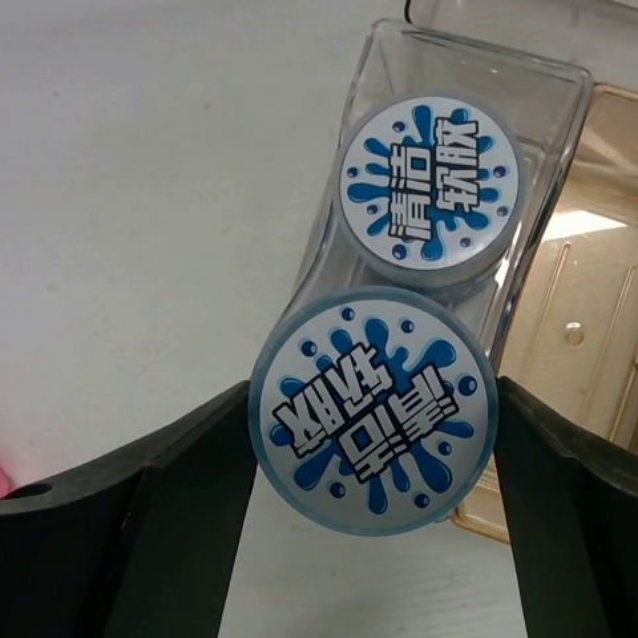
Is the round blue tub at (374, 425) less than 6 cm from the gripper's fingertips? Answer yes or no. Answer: Yes.
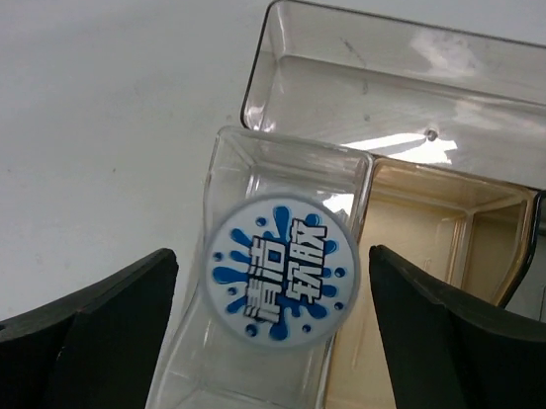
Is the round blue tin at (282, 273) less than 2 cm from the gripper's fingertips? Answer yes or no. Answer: No.
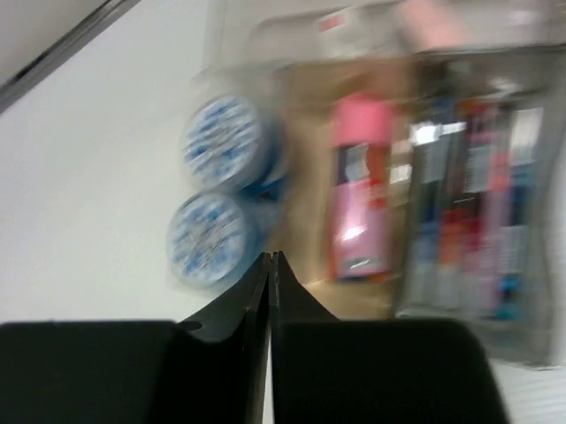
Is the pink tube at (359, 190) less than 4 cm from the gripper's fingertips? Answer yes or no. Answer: No.
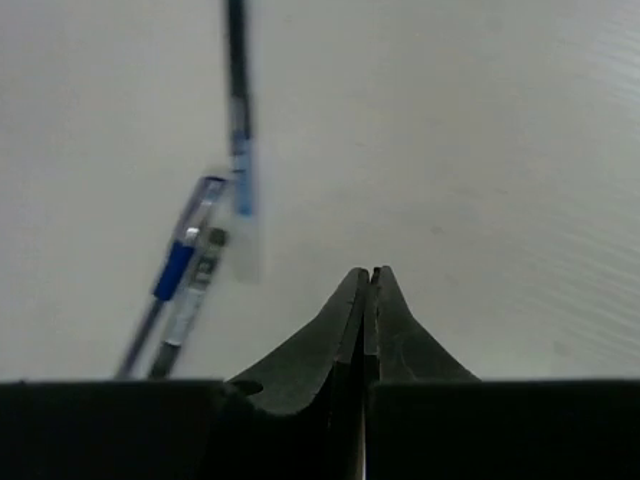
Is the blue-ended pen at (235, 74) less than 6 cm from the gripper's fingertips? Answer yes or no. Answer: No.
